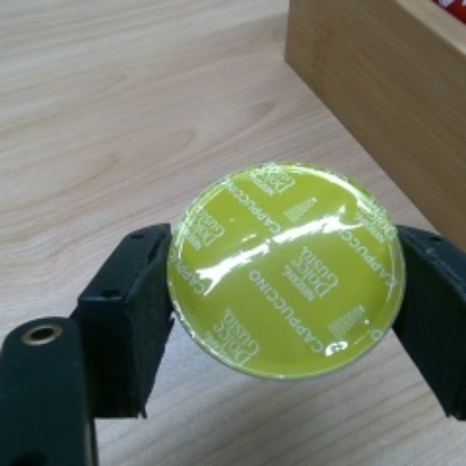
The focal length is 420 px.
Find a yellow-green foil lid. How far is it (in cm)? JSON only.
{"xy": [286, 263], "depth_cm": 8.2}
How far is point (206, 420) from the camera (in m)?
0.15
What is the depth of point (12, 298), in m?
0.18
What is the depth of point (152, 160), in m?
0.22
